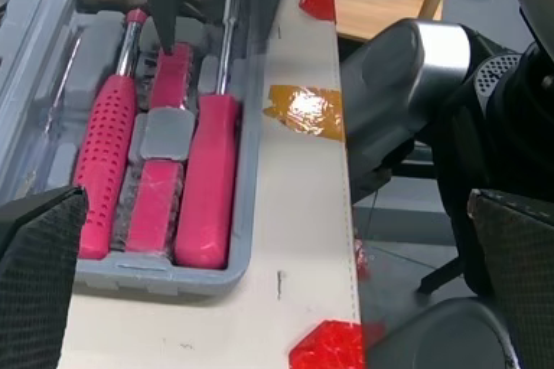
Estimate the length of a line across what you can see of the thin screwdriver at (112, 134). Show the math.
True size ≈ 2.1 cm
Edges: (86, 129), (130, 138)
Size in the image = √((130 - 86)² + (138 - 129)²) = 45 px
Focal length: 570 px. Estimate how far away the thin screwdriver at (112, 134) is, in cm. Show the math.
Distance from the camera = focal length × true size / size in the image = 570 × 2.1 / 45 = 26.6 cm
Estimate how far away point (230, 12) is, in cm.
32.7
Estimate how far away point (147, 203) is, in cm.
24.6
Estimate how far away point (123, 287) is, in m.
0.237
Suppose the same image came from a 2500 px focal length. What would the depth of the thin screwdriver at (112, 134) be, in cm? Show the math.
Distance from the camera = focal length × true size / size in the image = 2500 × 2.1 / 45 = 116.7 cm
